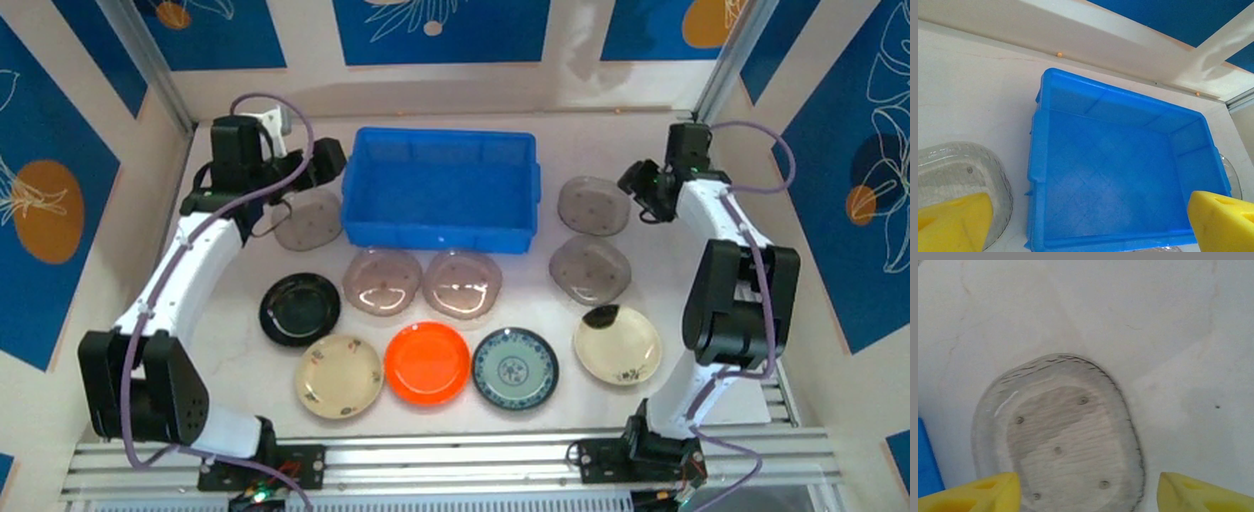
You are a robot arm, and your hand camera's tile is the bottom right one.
**The spot at pixel 1142,449 vs the spot at pixel 1034,463: is the first one nearer the camera? True or false?**
True.

**Range to the spot at pixel 1023,392 in mm? Digits only.**
228

**Going by depth from the camera, is the spot at pixel 1084,261 the nearer one relative to the spot at pixel 1170,324? True or false?**
False.

**The spot at pixel 1084,261 from the spot at pixel 1023,392, distance in mm? Digits only.**
121

**From the camera's point of view, is the spot at pixel 1003,296 more than 610 millimetres away? True or false?**
False.

